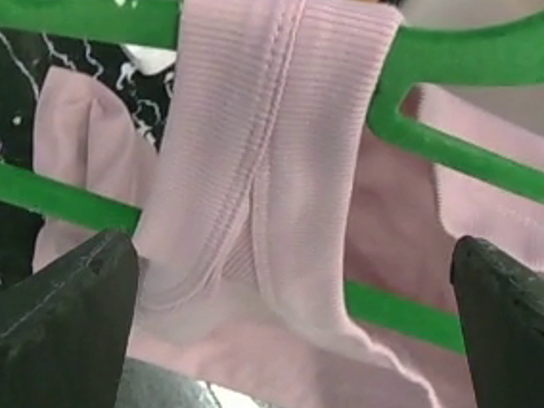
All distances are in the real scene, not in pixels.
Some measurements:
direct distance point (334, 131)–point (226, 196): 30 millimeters
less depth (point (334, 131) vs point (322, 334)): Point (334, 131)
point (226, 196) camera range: 171 millimeters
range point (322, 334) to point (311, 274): 27 millimeters
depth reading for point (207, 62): 156 millimeters
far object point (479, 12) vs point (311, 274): Point (479, 12)
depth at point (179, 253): 184 millimeters
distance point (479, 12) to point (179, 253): 236 millimeters
